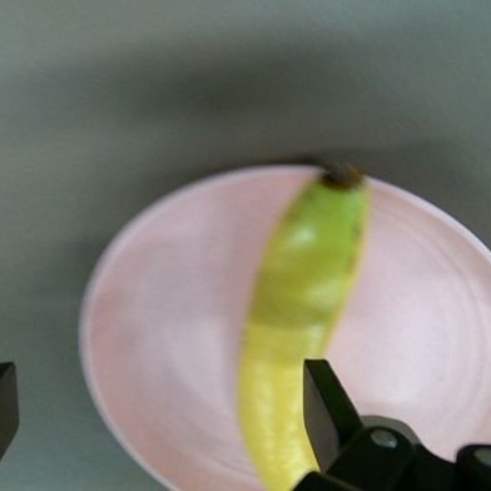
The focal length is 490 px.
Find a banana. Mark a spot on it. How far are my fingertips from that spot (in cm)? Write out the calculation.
Where the fingertips would meet: pixel (160, 368), depth ≈ 16.4 cm
Banana: pixel (302, 316), depth ≈ 19.3 cm
Ahead = object depth - fingertip depth = 19.3 - 16.4 = 2.9 cm
Right of the fingertips ≈ 5.5 cm
Down from the fingertips ≈ -1.0 cm
Distance = √(ahead² + right² + down²) = √(2.9² + 5.5² + (-1.0)²) = 6.3 cm
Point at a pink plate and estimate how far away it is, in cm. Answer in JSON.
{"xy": [427, 328], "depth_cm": 21.9}
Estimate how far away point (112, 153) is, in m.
0.230
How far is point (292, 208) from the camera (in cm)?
18.8
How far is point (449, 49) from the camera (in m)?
0.187
